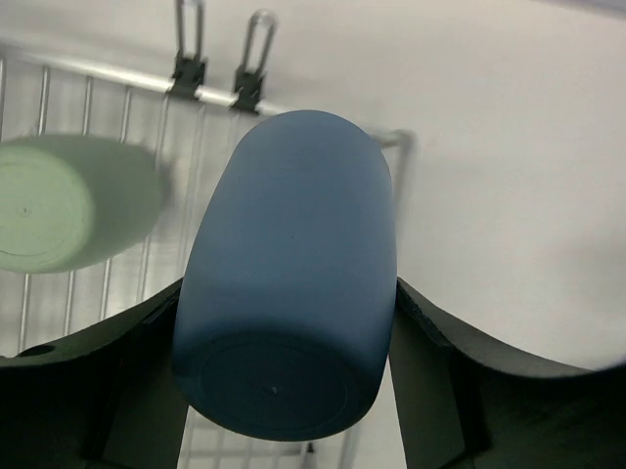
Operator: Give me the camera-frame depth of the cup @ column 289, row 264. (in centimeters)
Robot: 9.7
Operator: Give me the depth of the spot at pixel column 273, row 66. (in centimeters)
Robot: 31.2
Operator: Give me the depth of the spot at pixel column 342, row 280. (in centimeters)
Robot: 9.8
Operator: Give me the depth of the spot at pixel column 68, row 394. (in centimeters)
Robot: 6.4
